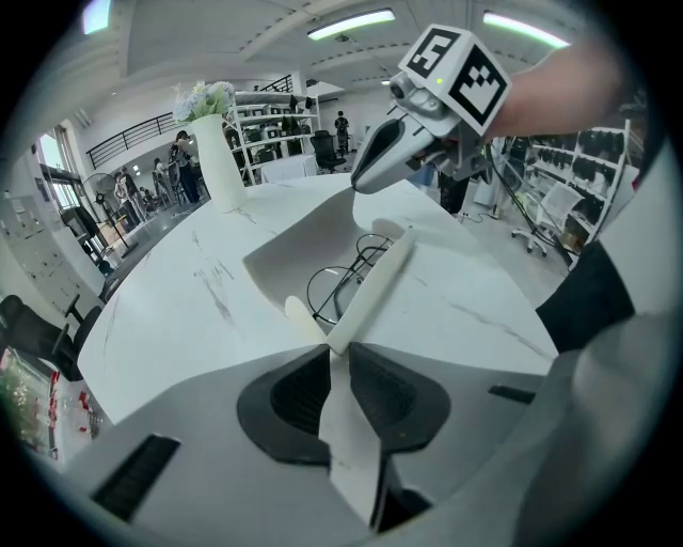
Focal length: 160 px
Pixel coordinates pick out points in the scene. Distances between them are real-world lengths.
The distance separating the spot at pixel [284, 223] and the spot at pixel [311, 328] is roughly 20.5 cm.
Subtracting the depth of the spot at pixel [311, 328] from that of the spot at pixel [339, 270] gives 4.7 cm.
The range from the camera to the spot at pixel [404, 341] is 11.5 cm.
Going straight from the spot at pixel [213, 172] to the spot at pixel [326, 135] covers 365.2 cm.
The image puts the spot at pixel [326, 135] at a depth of 283.5 cm.
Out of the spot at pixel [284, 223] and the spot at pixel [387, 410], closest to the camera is the spot at pixel [387, 410].
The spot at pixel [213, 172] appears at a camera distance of 29.0 cm.
